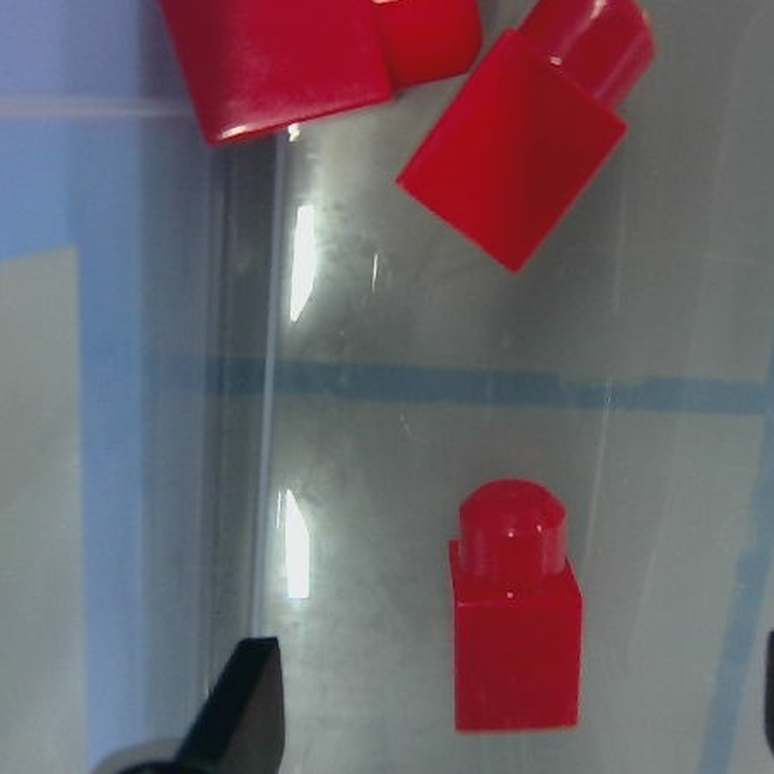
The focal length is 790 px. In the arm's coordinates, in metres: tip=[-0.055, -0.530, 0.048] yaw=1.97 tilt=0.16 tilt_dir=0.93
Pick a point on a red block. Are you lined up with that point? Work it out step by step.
Red block: pixel (515, 586)
Spot straight below the gripper: (500, 578)
Error right in the image ≈ 0.003 m
Error up in the image ≈ -0.002 m
Image right, in the arm's axes = (cos(yaw), sin(yaw)) = (cos(1.97), sin(1.97)) = (-0.389, 0.921)
Image up, in the arm's axes = (-sin(yaw), cos(yaw)) = (-0.921, -0.389)
Move = error right × image right + error up × image up = 0.003 × (-0.389, 0.921) + (-0.002) × (-0.921, -0.389) = (0.001, 0.004) m
Target = tip + move = (-0.055, -0.530) + (0.001, 0.004) = (-0.054, -0.526) m
Length of the move = √(0.001² + 0.004²) = 0.004 m
Lined up (within 0.02 m)? 0.004 < 0.02, so yes
